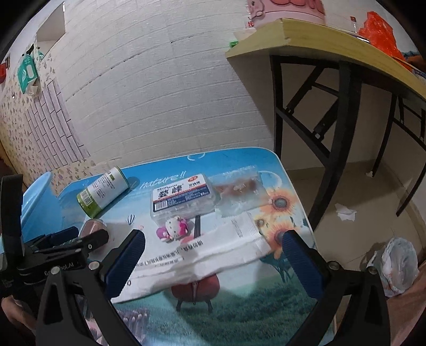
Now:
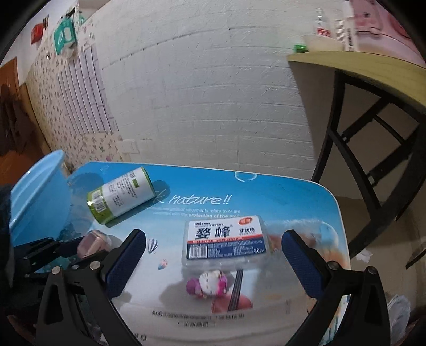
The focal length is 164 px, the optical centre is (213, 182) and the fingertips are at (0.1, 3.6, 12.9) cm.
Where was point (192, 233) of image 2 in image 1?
[156, 195]
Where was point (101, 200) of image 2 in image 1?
[88, 195]
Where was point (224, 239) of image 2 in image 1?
[178, 193]
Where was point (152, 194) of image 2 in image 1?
[126, 185]
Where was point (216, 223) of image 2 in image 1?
[171, 185]
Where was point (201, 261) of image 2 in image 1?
[164, 211]
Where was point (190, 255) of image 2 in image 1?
[155, 209]
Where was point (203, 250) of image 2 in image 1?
[164, 203]
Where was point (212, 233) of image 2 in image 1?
[169, 192]
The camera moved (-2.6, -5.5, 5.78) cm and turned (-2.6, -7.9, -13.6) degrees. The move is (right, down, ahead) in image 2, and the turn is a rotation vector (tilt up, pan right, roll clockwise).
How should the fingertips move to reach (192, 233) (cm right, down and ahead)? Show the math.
Same point in image 1: (156, 195)
Lens distortion: small
With the camera's turn undone = (156, 195) rotated by (2.6, 7.9, 13.6) degrees = (180, 177)
Shift in y = 177 − 233 = -56 px
Pixels from centre = 177 − 182 = -5 px
Depth = (focal length × move down − pixels from centre × move ahead) / shift = (164 × (-5.5) − (-5) × 5.78) / (-56) = (-902 − (-28.9)) / (-56) = -873.1 / (-56) = 15.6 cm
Right of the camera = (x − centre x) × depth / focal length = (192 − 213) × 15.6 / 164 = -2.0 cm
Down from the camera = (y − centre y) × depth / focal length = (233 − 182) × 15.6 / 164 = 4.9 cm
From the fingertips = (right, down, depth) − fingertips = (-2.0, 4.9, 15.6) − (0.1, 3.6, 12.9) = (-2.1, 1.3, 2.7) cm
Between the fingers? no
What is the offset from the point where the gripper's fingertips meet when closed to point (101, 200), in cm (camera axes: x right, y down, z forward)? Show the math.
Same point in image 1: (88, 195)
Lens distortion: too large to triangulate
Estimated depth ≈ 17.1 cm
Right of the camera ≈ -14.2 cm
Down from the camera ≈ 2.3 cm
From the fingertips = (right, down, depth) − fingertips = (-14.2, 2.3, 17.1) − (0.1, 3.6, 12.9) = (-14.3, -1.3, 4.2) cm
Between the fingers? no
